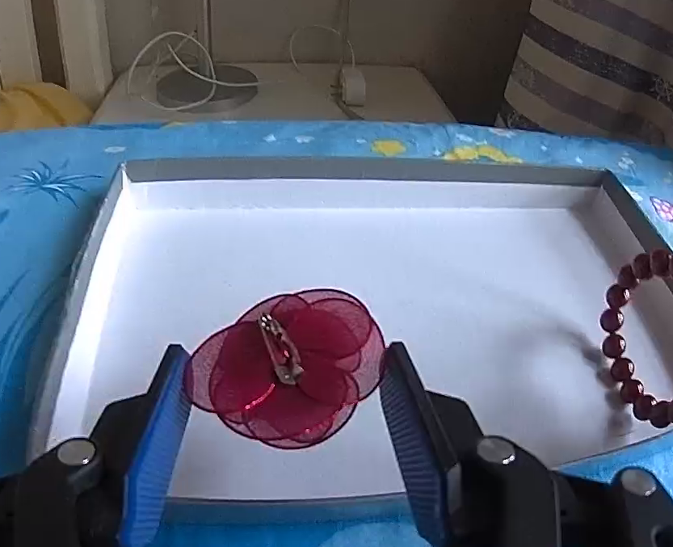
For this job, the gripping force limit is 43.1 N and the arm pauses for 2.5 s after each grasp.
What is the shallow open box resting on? The box is resting on a blue patterned cloth.
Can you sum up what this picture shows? A gripper's two jaws are on either side of a dark red, sheer flower with a metal pin, above a shallow white-lined box that also has a string of red beads at its right side.
Tell me the distance between the camera and the white nightstand near (289, 100). approx. 67.0cm
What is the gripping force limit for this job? The gripping force limit is 43.1 N.
Give me the direct distance from the spot at (213, 28) to the white nightstand near (289, 100). approx. 21.0cm
depth from camera for the spot at (199, 233) approx. 24.4cm
What's the z-distance of the spot at (588, 147) from the camera? approx. 36.9cm
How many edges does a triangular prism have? Nine edges
